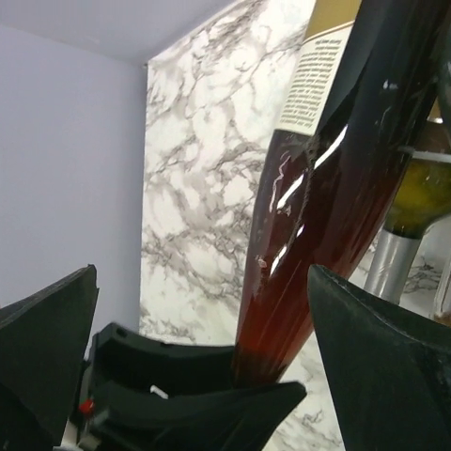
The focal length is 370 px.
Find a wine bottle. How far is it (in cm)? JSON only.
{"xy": [361, 91], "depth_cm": 16.9}
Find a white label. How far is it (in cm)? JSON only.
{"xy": [321, 52], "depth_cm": 17.9}
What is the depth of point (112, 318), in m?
0.72
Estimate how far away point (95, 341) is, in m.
0.23
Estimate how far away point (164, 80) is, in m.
0.65
